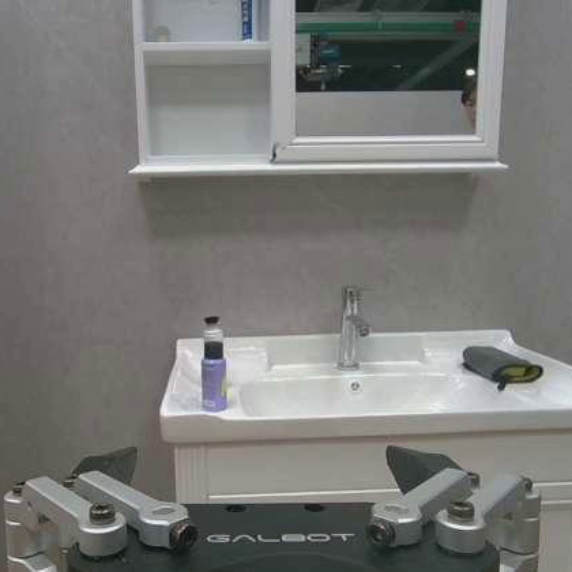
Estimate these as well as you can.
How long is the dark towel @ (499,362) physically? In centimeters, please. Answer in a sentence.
I make the dark towel @ (499,362) about 15.0 cm.

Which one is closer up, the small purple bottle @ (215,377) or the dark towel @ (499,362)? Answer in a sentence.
That would be the small purple bottle.

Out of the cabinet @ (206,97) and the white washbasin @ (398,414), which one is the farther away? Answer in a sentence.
The cabinet is deeper.

